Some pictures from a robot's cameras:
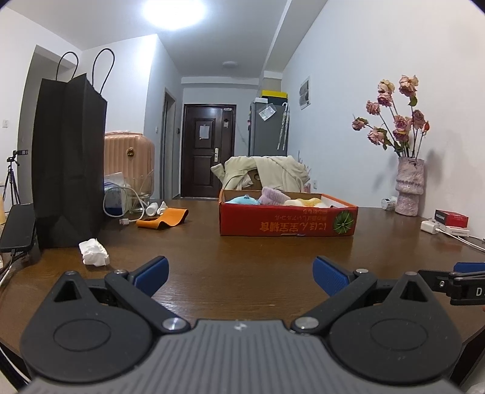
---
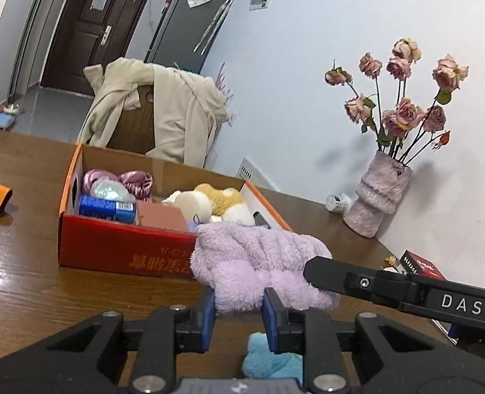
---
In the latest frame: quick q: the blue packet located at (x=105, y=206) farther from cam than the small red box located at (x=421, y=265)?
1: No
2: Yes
1
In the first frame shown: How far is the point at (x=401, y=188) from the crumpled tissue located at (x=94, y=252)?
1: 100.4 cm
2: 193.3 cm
1
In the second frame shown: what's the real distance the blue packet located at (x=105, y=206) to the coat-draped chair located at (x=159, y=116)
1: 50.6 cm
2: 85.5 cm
2
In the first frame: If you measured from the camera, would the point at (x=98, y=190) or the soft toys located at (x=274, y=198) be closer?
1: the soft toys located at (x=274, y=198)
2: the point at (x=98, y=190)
2
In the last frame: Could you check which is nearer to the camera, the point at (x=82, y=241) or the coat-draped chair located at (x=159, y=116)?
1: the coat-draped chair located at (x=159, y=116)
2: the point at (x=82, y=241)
2
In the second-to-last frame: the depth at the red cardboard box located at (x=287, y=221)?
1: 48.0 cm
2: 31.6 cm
1
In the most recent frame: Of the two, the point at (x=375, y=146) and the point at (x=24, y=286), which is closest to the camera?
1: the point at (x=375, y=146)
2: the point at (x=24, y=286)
2
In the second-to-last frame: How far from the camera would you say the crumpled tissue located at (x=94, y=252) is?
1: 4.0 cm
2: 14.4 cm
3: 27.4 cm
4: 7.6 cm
3
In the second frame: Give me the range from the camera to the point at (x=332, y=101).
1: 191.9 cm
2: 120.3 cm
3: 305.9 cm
2
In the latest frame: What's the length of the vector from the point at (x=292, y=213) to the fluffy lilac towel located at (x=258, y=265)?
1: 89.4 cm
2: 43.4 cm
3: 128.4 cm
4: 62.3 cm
4
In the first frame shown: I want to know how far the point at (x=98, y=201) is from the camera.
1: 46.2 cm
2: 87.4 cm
1
